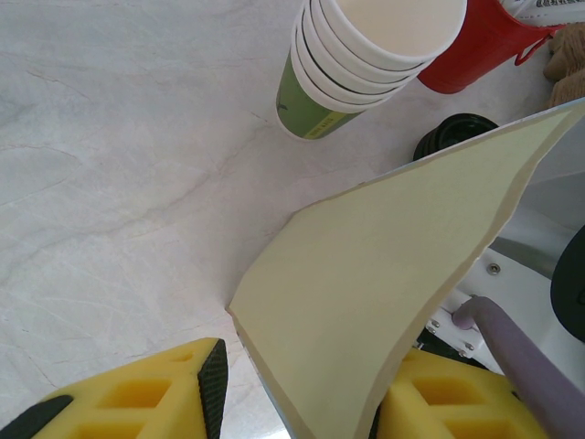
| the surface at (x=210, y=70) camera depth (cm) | 34.0 |
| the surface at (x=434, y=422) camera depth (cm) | 5.4 |
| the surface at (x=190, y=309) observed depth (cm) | 30.8 |
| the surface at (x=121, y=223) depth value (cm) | 30.2 |
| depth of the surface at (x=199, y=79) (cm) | 33.6 |
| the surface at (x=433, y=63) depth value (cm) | 37.4 |
